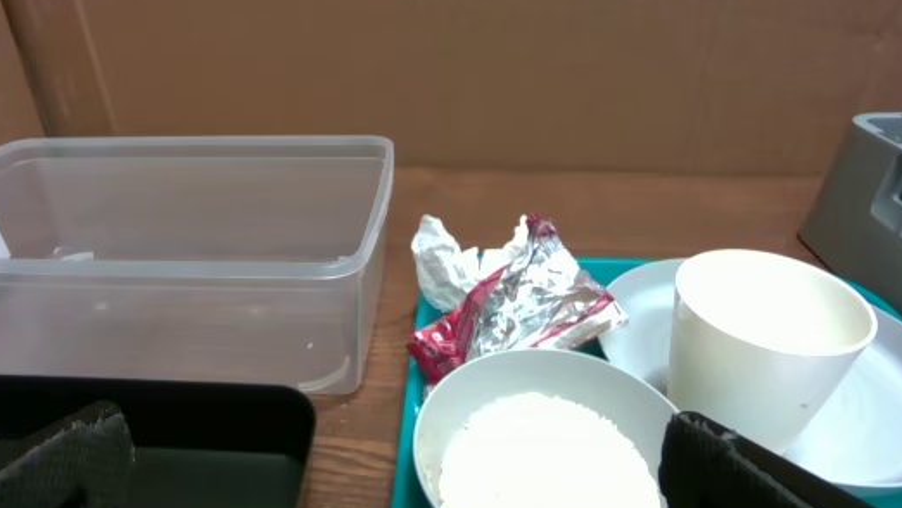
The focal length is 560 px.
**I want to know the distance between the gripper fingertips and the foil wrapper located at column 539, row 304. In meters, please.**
0.239 meters

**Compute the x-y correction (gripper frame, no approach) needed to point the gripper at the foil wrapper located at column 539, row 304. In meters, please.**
right: 0.082 meters, down: 0.104 meters

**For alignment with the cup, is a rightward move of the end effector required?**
yep

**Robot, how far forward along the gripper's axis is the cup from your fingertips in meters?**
0.150 meters

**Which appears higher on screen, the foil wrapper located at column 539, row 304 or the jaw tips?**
the foil wrapper located at column 539, row 304

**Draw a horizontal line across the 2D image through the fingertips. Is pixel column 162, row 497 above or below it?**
below

